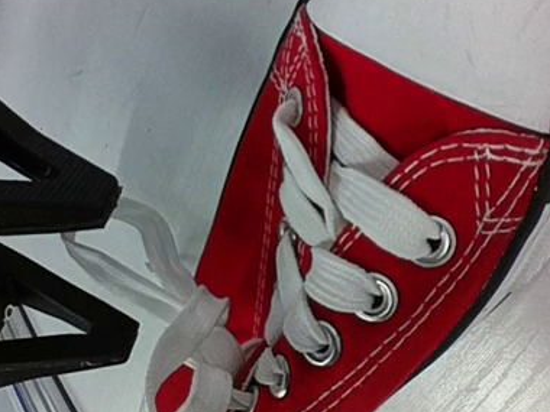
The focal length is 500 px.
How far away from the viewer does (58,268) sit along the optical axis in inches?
11.78

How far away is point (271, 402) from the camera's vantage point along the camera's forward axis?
0.110 meters

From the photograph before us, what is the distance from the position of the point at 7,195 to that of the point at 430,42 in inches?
3.92

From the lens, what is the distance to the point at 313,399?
4.06 inches

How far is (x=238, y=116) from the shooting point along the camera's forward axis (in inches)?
7.26

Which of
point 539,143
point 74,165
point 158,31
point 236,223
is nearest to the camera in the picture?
point 539,143

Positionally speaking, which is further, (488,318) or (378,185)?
(488,318)

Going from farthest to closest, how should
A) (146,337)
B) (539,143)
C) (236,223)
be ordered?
(146,337) > (236,223) > (539,143)

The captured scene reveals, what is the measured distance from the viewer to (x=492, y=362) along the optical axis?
4.96 inches

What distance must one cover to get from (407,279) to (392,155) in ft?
0.086

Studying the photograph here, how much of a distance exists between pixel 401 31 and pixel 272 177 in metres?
0.057

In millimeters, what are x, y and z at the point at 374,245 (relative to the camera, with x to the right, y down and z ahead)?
(19, 8, 95)

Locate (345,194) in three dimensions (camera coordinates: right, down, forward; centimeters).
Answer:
(1.4, -0.2, 10.2)

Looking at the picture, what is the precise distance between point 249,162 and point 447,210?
0.227ft

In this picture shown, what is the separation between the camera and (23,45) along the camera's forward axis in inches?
13.18

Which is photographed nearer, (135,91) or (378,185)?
(378,185)

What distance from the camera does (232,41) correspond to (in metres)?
0.184

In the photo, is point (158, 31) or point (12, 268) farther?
point (158, 31)

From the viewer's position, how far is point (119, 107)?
0.241 m

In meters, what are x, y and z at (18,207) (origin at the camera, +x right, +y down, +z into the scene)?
(-0.061, 0.001, 0.108)

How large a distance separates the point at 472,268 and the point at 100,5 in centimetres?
24.3

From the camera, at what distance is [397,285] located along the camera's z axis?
0.093m

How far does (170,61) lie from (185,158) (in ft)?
0.146
